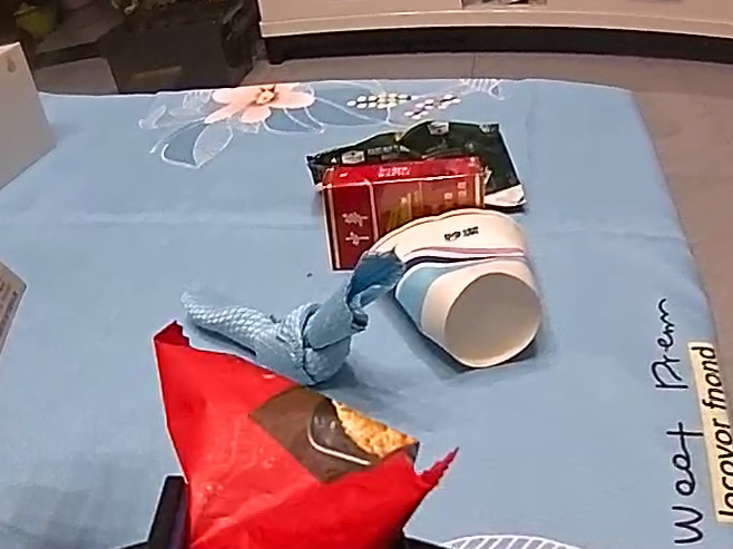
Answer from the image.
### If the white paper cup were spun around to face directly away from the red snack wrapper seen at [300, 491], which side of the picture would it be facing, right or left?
right

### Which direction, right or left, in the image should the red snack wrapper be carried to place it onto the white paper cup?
right

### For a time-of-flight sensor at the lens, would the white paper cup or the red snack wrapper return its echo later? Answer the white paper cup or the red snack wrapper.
the white paper cup

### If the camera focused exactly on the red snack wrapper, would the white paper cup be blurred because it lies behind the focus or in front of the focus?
behind the focus

